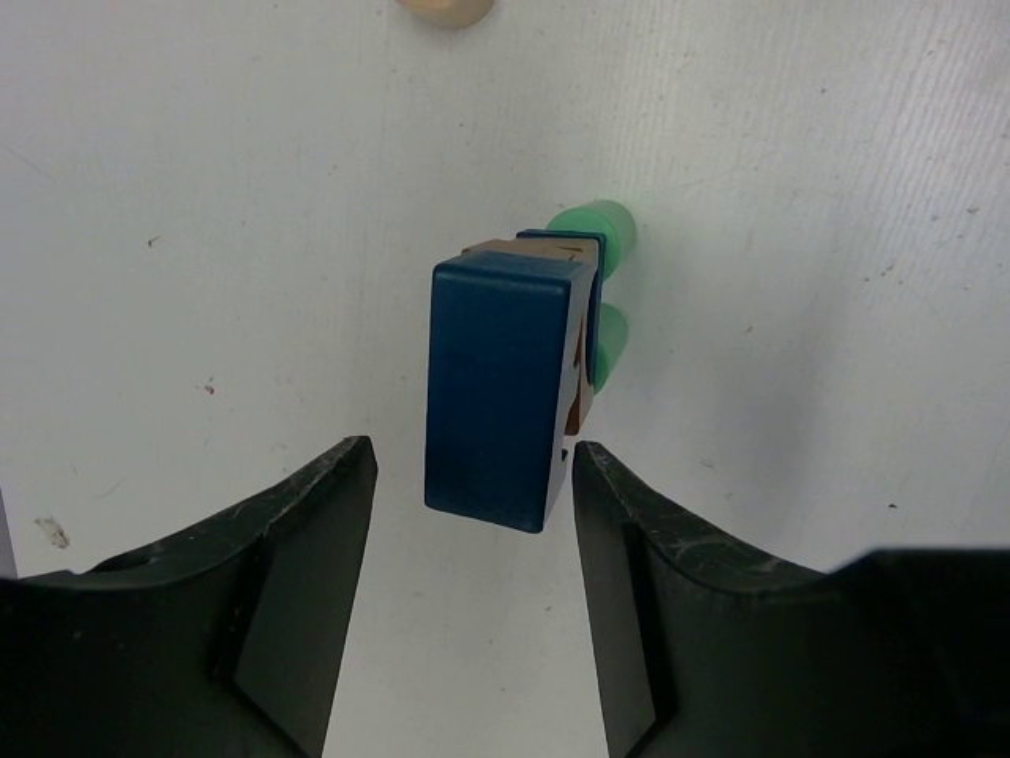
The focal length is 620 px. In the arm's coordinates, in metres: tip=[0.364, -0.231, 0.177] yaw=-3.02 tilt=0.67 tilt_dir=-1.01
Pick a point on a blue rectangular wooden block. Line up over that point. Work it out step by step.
Blue rectangular wooden block: at (496, 395)
Where the gripper would land: (470, 454)
Error right in the image ~ 0.008 m
Error up in the image ~ 0.018 m
Image right, in the arm's axes = (cos(yaw), sin(yaw)) = (cos(-3.02), sin(-3.02)) = (-0.993, -0.121)
Image up, in the arm's axes = (-sin(yaw), cos(yaw)) = (0.121, -0.993)
Move = error right * image right + error up * image up = 0.008 * (-0.993, -0.121) + 0.018 * (0.121, -0.993) = (-0.006, -0.019) m
Target = tip + move = (0.364, -0.231) + (-0.006, -0.019) = (0.358, -0.250) m
Length of the move = sqrt((-0.006)**2 + (-0.019)**2) = 0.01992 m
Already lined up (within 0.02 m)? 0.01992 < 0.02, so yes
